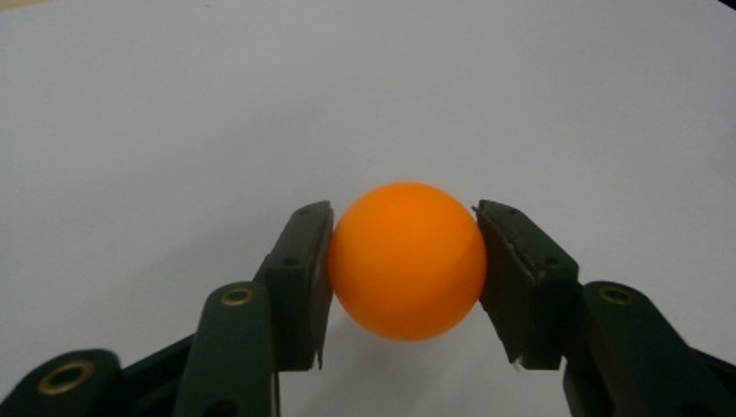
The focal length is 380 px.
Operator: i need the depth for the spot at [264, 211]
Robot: approximately 16.6 centimetres
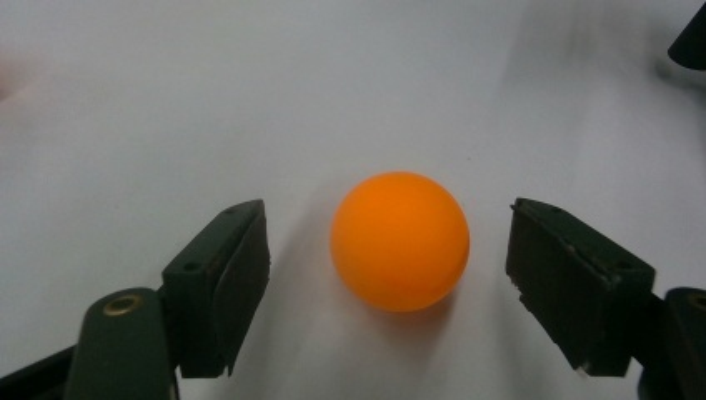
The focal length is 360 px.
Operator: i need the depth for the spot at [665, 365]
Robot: approximately 6.1 centimetres
